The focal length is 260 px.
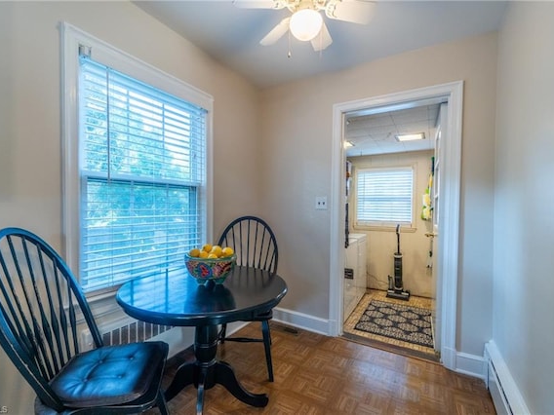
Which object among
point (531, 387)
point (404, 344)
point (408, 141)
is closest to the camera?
point (531, 387)

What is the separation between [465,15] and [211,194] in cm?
208

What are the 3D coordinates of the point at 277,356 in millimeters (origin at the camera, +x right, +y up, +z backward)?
(5, -1148, -1991)

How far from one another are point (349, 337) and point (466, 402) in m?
0.90

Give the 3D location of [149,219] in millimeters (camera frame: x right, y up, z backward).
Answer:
(-837, -80, -1704)

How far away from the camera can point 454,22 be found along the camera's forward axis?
1.66 m

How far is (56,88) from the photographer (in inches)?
49.6

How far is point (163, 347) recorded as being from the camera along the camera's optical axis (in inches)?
48.8

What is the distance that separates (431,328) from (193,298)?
2555 mm

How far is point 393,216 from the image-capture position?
13.9 feet

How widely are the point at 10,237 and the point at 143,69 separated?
45.7 inches

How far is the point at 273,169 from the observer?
2.63 meters

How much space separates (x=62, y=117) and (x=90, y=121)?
127 millimetres

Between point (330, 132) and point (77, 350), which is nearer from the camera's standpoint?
point (77, 350)

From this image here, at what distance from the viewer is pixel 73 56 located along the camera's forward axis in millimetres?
1302

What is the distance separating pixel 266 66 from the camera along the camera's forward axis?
2.26 m

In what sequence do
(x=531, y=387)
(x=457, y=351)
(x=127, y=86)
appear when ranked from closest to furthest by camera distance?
1. (x=531, y=387)
2. (x=127, y=86)
3. (x=457, y=351)

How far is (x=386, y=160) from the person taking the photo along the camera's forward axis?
170 inches

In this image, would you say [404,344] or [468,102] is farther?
[404,344]

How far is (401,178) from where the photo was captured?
165 inches

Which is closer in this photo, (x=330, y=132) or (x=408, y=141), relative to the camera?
(x=330, y=132)

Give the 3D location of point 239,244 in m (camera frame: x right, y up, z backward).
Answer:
(-0.35, -0.34, -2.40)

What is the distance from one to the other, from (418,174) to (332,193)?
8.29 feet
